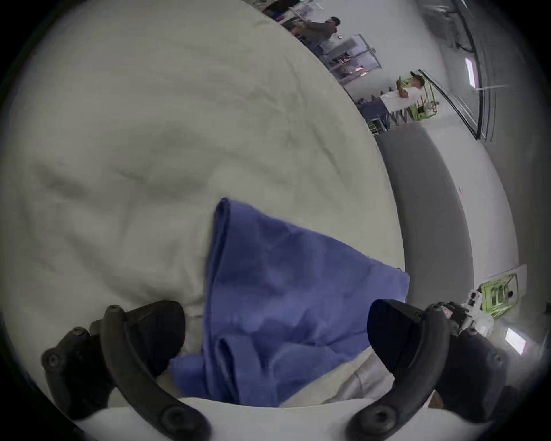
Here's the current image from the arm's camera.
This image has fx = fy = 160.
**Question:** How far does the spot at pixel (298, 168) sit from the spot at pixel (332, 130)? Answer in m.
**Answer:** 0.201 m

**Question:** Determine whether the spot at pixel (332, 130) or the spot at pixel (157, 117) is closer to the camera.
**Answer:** the spot at pixel (157, 117)

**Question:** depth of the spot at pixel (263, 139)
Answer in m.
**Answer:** 0.138 m

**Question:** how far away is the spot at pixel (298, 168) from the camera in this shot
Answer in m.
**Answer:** 0.168 m

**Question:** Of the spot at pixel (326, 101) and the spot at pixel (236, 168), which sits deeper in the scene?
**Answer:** the spot at pixel (326, 101)

